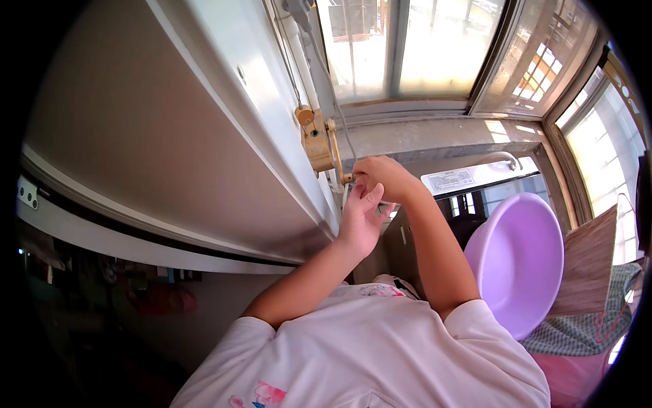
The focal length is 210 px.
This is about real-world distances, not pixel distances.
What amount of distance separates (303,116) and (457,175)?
496 mm

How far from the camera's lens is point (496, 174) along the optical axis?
54.7 centimetres

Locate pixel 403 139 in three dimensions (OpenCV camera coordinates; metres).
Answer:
(0.221, -0.211, 0.634)

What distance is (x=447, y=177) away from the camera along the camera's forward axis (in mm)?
550

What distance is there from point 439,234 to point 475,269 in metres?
0.156

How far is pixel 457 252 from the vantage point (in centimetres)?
25.9

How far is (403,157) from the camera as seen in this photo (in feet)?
2.176

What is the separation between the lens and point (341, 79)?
0.703 m

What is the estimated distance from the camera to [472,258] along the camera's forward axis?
33.7 centimetres

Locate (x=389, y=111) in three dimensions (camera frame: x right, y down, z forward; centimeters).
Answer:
(17.0, -29.8, 61.2)

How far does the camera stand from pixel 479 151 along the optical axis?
26.94 inches

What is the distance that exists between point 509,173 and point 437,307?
0.604 meters

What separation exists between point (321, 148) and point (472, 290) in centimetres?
31.4

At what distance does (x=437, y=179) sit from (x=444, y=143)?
18.0 centimetres

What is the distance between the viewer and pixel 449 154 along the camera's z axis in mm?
680

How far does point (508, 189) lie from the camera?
42.52 inches

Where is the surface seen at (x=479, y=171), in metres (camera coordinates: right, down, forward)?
(0.460, -0.106, 0.551)
